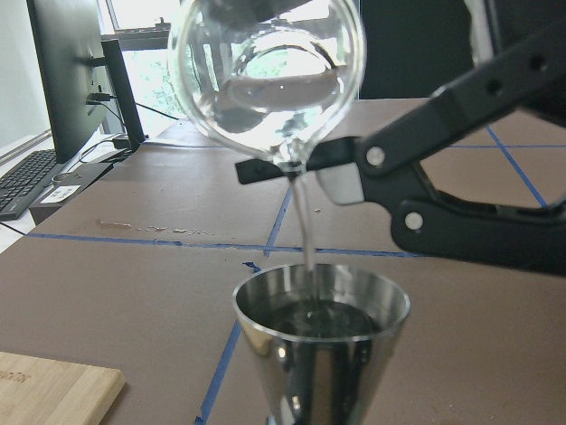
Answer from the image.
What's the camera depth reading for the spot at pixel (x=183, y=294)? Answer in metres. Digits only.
0.513
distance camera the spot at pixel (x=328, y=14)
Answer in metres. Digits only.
0.180
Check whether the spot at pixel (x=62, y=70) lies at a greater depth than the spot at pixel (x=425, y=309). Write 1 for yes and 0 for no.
1
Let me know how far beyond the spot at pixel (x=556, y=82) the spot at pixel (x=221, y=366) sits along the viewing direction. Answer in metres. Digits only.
0.281
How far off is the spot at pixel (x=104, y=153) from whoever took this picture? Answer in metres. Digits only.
1.258
